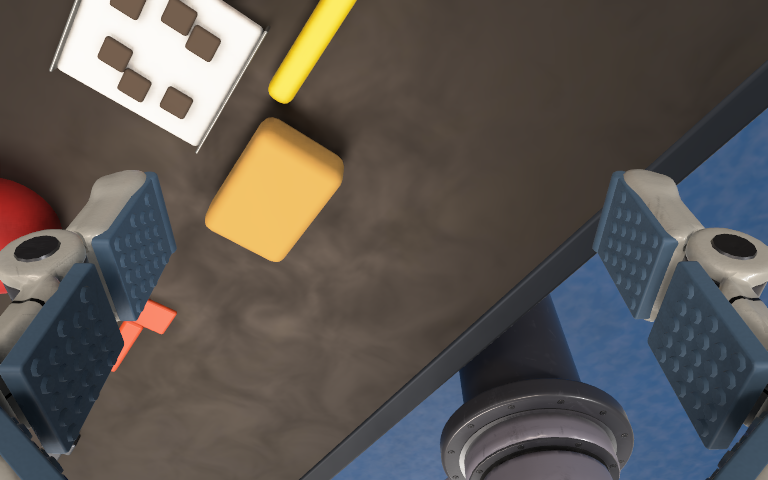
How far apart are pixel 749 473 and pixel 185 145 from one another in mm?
359

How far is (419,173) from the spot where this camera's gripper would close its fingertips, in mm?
247

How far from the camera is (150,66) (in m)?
0.332

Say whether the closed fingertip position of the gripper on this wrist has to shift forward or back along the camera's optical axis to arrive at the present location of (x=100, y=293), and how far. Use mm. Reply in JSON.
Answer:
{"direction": "back", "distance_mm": 32}

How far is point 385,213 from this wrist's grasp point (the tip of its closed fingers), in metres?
0.262

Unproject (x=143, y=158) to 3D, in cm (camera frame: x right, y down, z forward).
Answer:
(-15.9, -5.4, 37.6)

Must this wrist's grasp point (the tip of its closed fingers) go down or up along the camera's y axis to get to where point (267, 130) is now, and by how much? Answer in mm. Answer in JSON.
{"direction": "up", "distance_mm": 57}

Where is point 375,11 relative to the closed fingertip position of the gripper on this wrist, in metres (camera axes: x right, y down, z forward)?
(-0.005, -0.122, 0.182)

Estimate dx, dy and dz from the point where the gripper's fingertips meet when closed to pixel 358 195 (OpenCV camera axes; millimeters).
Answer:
(-18, -23, 253)

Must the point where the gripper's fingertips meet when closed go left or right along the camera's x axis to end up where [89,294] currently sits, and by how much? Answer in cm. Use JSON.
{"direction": "left", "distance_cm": 5.3}

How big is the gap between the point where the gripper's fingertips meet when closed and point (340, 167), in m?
0.225

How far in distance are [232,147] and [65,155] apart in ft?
0.365

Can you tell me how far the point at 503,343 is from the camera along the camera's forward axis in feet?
1.785

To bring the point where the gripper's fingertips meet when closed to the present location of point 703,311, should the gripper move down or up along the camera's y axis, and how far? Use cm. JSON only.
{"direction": "down", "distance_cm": 2.0}

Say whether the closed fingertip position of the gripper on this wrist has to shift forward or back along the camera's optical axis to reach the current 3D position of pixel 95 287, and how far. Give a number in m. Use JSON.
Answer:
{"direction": "back", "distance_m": 0.034}

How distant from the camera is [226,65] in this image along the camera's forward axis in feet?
1.088

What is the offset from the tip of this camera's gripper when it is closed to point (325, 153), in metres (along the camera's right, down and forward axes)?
(-0.037, -0.047, 0.219)

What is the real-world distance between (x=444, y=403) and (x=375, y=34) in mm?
1682

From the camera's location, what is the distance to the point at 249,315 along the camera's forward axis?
1.510 feet

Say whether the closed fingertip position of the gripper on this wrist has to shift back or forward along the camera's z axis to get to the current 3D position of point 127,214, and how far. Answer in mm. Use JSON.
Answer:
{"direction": "back", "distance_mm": 22}
